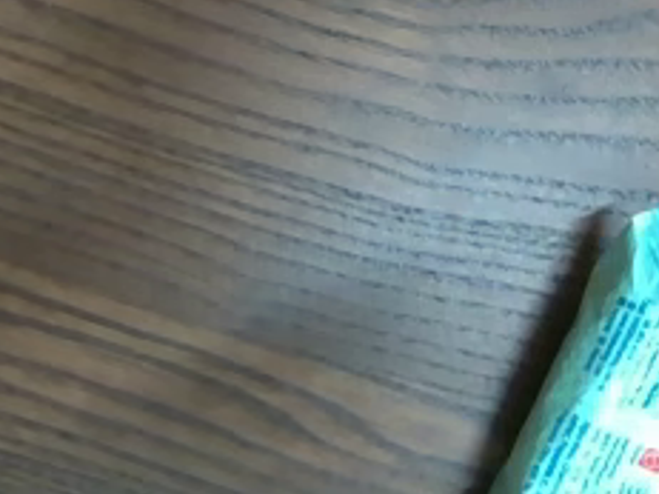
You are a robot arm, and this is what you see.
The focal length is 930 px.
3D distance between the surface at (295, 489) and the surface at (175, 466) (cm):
3
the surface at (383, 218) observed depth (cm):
22
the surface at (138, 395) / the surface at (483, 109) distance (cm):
10
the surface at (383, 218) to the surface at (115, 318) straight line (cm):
7
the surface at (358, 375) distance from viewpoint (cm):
22
